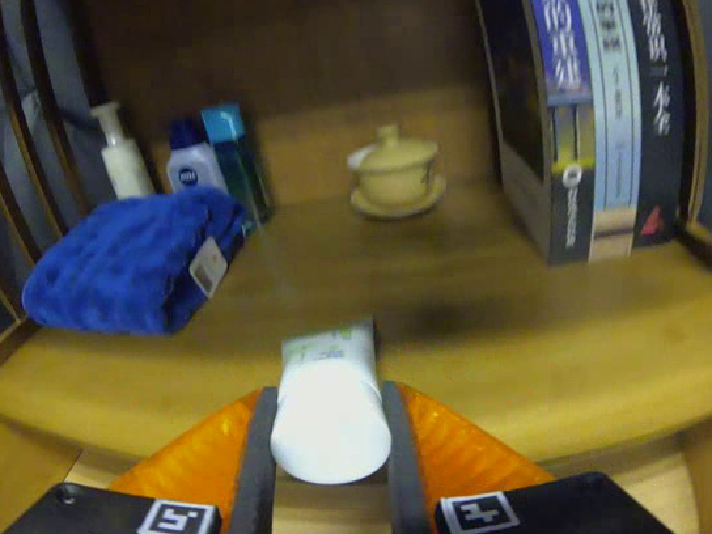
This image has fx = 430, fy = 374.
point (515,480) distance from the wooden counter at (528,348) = 0.248 m
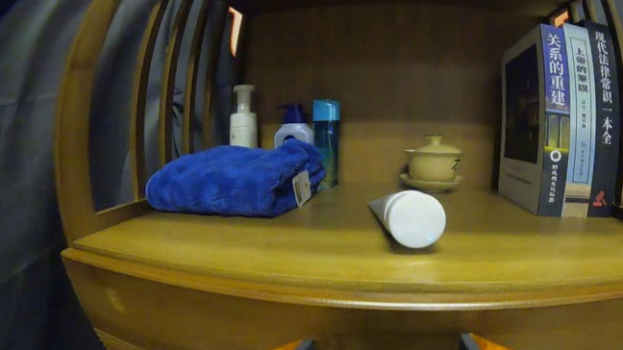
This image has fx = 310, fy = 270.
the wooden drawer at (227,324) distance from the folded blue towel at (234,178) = 0.161 m
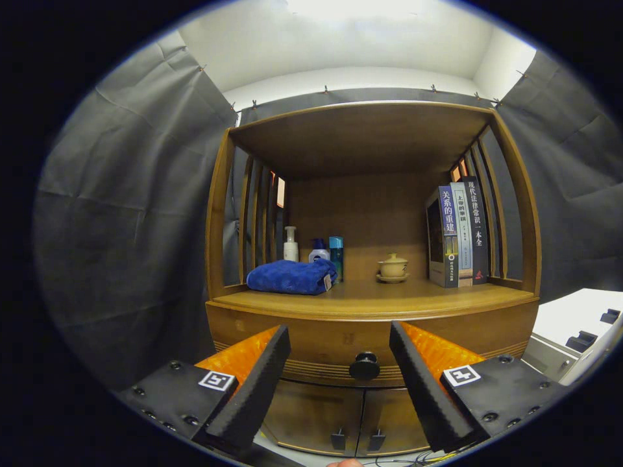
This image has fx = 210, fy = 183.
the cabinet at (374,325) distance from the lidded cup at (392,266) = 0.290 m
